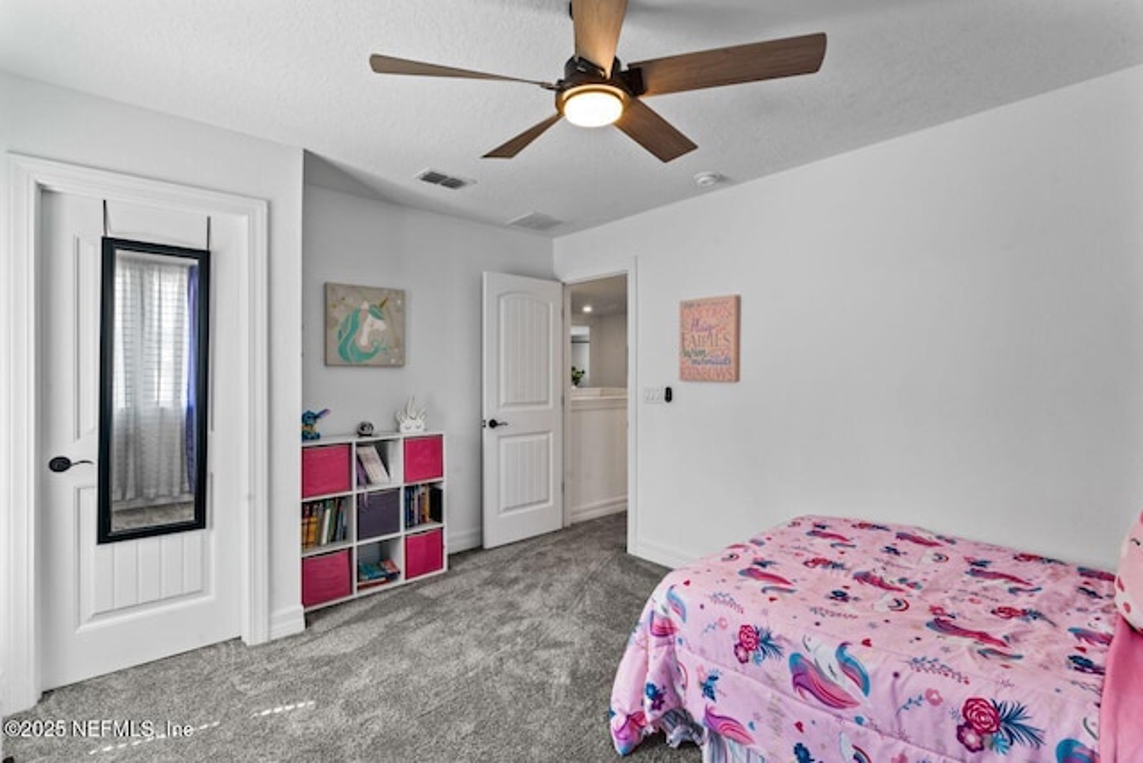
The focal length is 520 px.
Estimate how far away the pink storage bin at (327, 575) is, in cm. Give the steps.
Endpoints: (326, 552), (326, 604)
Physical size ≈ 29.0 cm
Apparent size = 604 − 552 = 52 px
Distance = focal length × physical size ÷ apparent size = 520 × 29.0 ÷ 52 = 290.0 cm
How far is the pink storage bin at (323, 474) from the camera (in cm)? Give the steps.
Endpoints: (327, 444), (327, 494)
Physical size ≈ 28.3 cm
Apparent size = 494 − 444 = 50 px
Distance = focal length × physical size ÷ apparent size = 520 × 28.3 ÷ 50 = 294.3 cm
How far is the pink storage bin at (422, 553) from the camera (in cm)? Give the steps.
Endpoints: (442, 529), (407, 579)
Physical size ≈ 39.8 cm
Apparent size = √((442 − 407)² + (579 − 529)²) = 61 px
Distance = focal length × physical size ÷ apparent size = 520 × 39.8 ÷ 61 = 339.3 cm
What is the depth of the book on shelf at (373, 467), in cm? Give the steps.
Endpoints: (364, 445), (381, 485)
Physical size ≈ 26.9 cm
Apparent size = √((381 − 364)² + (485 − 445)²) = 43 px
Distance = focal length × physical size ÷ apparent size = 520 × 26.9 ÷ 43 = 325.3 cm
